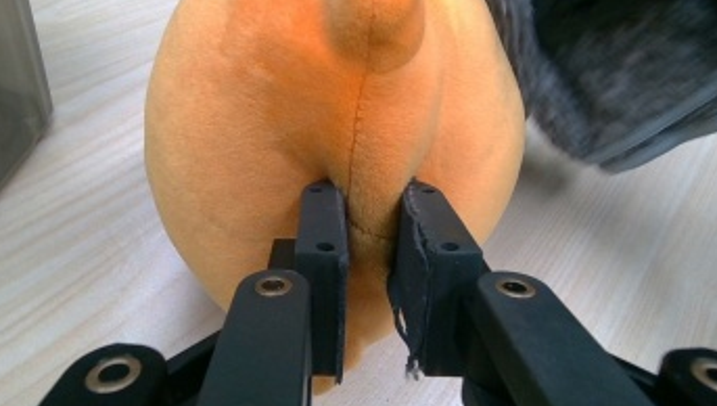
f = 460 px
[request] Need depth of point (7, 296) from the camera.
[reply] Its depth is about 6.0 inches.
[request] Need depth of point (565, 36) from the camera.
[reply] Its depth is about 6.7 inches.
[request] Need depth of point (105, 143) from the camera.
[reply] Its depth is about 7.9 inches.
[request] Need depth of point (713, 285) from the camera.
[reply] Its depth is about 9.5 inches.
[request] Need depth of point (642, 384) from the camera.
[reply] Its depth is about 2.5 inches.
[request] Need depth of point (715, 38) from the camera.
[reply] Its depth is about 6.0 inches.
